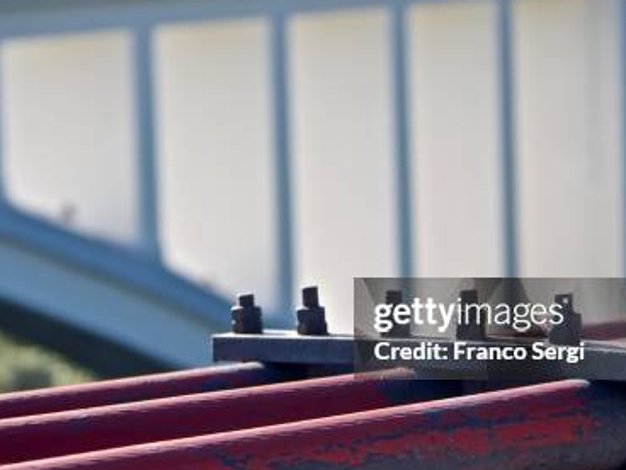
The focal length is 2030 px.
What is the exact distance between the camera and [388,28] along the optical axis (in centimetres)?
2088

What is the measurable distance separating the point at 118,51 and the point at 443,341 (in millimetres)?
15715

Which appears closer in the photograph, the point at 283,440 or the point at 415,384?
the point at 283,440

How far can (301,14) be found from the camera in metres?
20.2

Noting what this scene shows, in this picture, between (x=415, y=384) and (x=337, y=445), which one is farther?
(x=415, y=384)

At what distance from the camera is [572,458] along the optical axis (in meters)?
2.83

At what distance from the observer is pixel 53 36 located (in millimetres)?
17695

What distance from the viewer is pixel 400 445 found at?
2642 millimetres

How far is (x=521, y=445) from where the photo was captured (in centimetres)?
278

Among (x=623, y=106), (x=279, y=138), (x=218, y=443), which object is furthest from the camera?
(x=623, y=106)

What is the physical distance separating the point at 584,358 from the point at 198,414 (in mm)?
560

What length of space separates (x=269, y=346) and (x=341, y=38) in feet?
59.5

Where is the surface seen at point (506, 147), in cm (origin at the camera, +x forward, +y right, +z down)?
(2235, 212, -96)

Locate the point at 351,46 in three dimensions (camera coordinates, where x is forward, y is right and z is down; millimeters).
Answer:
(21092, 398, -1953)

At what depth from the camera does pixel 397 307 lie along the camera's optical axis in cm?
303

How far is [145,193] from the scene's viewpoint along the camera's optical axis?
1832cm

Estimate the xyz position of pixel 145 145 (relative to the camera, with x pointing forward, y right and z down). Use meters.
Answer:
(18.29, -1.51, -0.81)

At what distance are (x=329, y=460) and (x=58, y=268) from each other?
15365 millimetres

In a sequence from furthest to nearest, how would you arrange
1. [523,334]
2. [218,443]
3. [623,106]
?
1. [623,106]
2. [523,334]
3. [218,443]

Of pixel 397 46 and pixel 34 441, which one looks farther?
pixel 397 46

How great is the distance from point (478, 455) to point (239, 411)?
351 mm

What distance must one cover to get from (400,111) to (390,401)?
17.9 metres

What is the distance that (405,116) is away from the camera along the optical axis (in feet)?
68.8
